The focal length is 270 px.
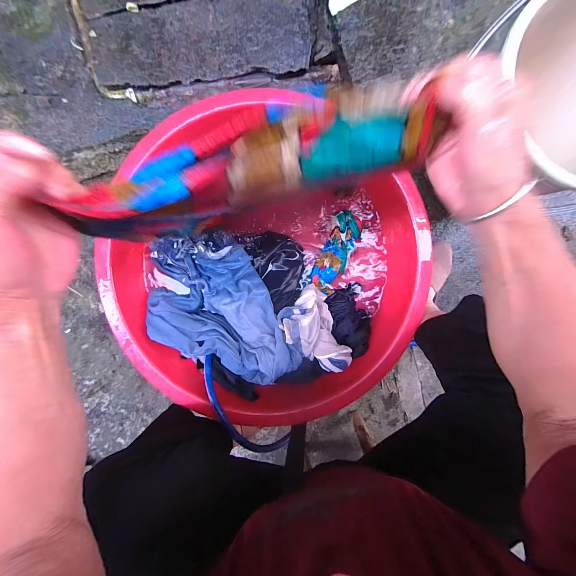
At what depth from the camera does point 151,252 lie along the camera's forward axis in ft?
2.09

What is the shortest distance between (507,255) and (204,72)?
0.92 meters

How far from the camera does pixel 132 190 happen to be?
0.738 feet

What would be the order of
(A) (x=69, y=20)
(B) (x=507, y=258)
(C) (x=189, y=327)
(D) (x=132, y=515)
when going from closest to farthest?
1. (B) (x=507, y=258)
2. (D) (x=132, y=515)
3. (C) (x=189, y=327)
4. (A) (x=69, y=20)

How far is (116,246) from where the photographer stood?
0.55 metres

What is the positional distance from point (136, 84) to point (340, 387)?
980mm

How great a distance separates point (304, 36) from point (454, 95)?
81.4 centimetres

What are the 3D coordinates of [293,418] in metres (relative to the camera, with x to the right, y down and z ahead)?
(0.013, 0.283, 0.577)

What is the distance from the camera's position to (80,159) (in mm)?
721

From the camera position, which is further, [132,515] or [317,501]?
[132,515]

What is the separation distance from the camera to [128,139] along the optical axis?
746 mm

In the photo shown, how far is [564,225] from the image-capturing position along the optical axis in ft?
2.34

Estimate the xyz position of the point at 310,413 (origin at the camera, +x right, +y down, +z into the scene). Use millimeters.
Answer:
(50, 275, 580)

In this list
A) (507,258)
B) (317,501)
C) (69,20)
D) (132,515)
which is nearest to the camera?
(507,258)

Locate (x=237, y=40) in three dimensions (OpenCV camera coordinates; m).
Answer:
(-0.147, -0.718, 0.768)

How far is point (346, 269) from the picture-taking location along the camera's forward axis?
0.65 meters

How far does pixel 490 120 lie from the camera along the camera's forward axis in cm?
18.8

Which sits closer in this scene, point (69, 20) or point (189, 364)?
point (189, 364)

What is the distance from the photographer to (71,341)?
2.295ft

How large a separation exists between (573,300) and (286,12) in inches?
39.00

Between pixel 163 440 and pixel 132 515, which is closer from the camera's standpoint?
pixel 132 515

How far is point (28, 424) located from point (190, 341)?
354mm

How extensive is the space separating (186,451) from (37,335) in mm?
373
